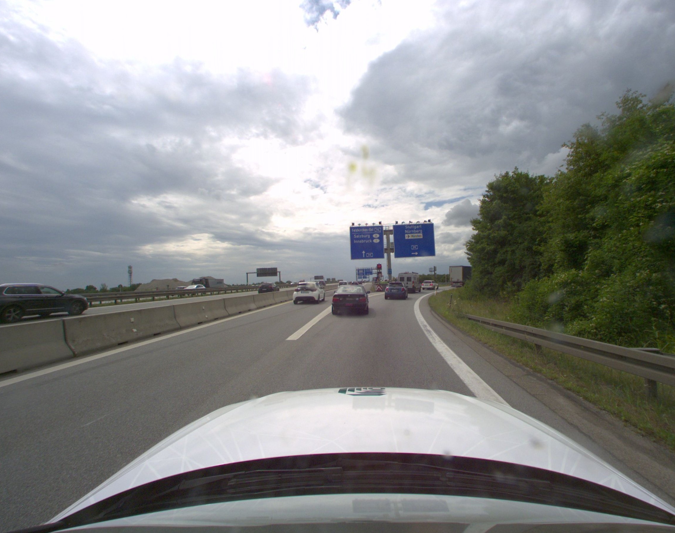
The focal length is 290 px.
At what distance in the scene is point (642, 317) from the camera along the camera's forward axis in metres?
6.36

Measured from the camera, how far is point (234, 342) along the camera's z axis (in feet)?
24.6

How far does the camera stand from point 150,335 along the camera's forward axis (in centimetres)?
858

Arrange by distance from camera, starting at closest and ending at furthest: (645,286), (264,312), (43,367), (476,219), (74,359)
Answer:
(43,367) → (74,359) → (645,286) → (264,312) → (476,219)

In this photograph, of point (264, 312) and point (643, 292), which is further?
point (264, 312)

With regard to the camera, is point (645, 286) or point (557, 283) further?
point (557, 283)

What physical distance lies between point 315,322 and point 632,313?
9.11 m

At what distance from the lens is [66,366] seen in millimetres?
5765

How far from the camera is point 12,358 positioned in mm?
5484

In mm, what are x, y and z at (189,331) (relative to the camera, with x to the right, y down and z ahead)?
(-4711, 2075, 9514)

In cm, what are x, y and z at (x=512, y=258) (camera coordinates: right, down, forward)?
(1055, -48, 1653)

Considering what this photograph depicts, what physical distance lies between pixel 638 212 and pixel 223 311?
14311 mm

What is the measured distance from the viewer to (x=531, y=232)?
52.5 feet

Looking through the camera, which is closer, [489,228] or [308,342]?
[308,342]

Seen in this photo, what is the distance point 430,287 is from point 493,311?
1191 inches

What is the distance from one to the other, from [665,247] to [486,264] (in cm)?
1255

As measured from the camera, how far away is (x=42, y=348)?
19.6 ft

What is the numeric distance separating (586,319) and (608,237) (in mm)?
2153

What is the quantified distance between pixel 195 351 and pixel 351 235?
43.4 m

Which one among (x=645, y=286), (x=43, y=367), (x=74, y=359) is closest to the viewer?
(x=43, y=367)

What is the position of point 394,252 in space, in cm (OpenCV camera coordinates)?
(993, -237, 4832)

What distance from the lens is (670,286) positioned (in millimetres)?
6175

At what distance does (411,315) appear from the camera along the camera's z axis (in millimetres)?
11990
